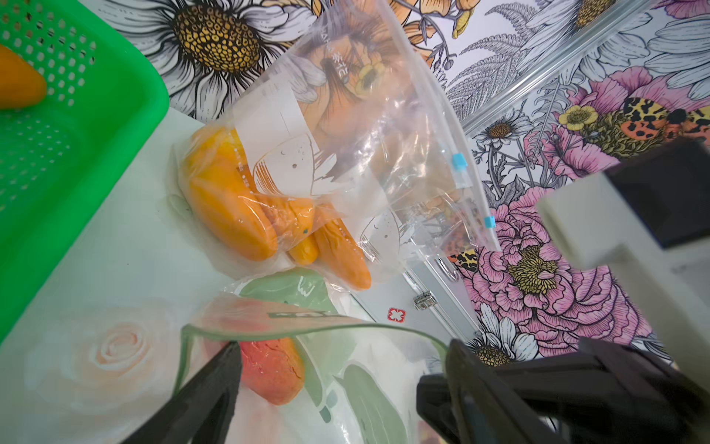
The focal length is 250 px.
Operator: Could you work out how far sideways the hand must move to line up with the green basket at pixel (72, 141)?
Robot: 27.5 centimeters to the left
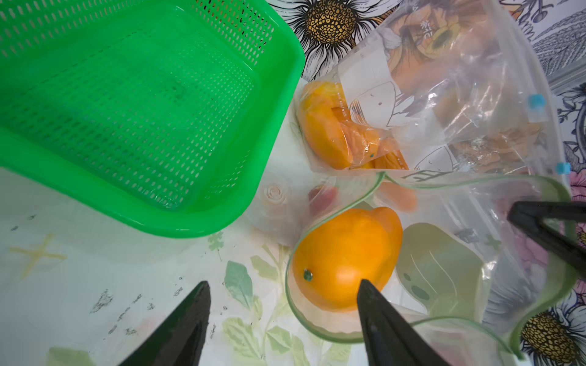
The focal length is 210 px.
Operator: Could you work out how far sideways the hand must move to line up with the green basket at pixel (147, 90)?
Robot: 17.8 centimeters to the left
